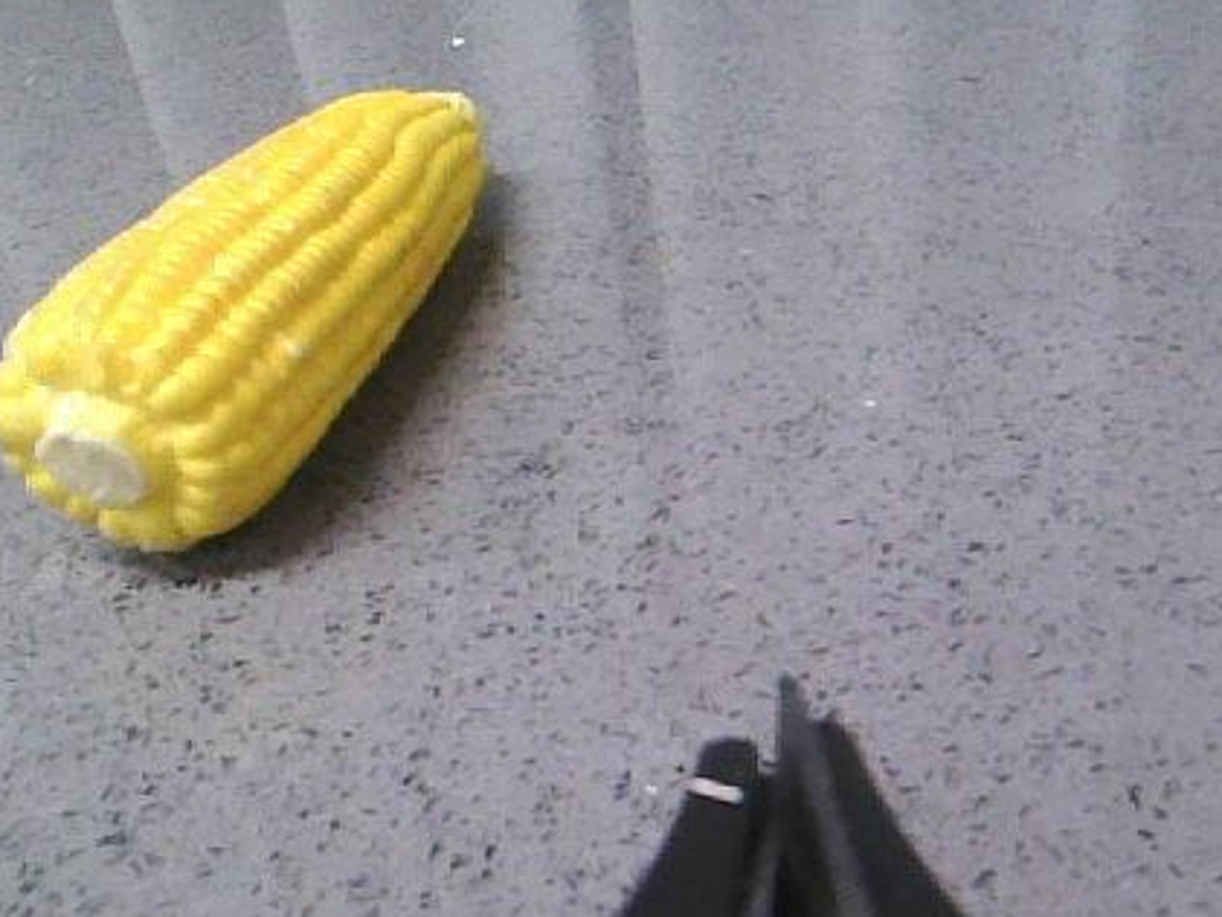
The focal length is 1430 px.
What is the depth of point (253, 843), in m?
0.198
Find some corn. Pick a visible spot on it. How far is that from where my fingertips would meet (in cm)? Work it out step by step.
Where the fingertips would meet: at (793, 843), depth: about 11.7 cm
Corn: at (190, 361), depth: about 23.4 cm
Forward = object depth - fingertip depth = 23.4 - 11.7 = 11.7 cm
Right of the fingertips: about -9.5 cm
Down from the fingertips: about -4.7 cm
Total distance = sqrt(forward^2 + right^2 + down^2) = sqrt(11.7^2 + (-9.5)^2 + (-4.7)^2) = 15.8 cm
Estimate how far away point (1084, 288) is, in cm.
32.2
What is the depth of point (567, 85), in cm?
47.5
